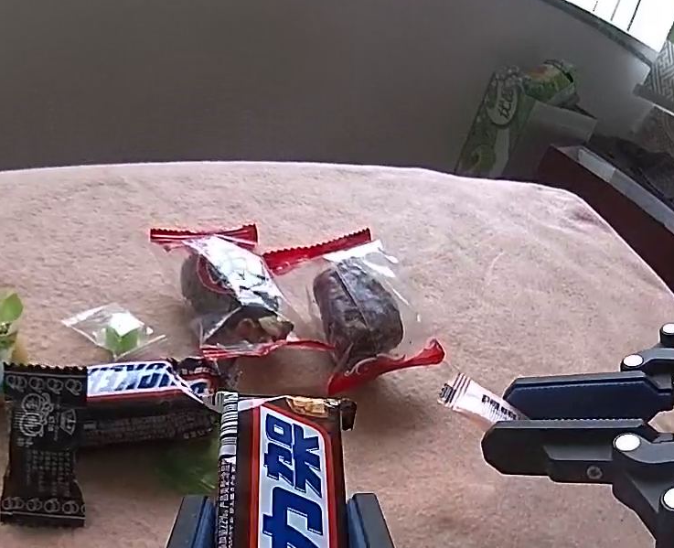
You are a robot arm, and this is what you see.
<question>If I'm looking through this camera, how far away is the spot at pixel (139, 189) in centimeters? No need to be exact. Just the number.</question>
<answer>31</answer>
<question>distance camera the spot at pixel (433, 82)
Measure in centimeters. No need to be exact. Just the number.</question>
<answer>92</answer>
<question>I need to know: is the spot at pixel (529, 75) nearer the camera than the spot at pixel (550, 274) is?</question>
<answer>No</answer>
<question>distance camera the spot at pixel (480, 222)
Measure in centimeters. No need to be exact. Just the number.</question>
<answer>39</answer>
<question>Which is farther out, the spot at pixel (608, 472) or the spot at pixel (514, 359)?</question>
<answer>spot at pixel (514, 359)</answer>
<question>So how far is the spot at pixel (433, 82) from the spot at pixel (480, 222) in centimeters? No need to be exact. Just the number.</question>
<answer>60</answer>
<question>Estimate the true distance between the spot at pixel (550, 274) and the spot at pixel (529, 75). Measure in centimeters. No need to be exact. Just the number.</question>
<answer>68</answer>
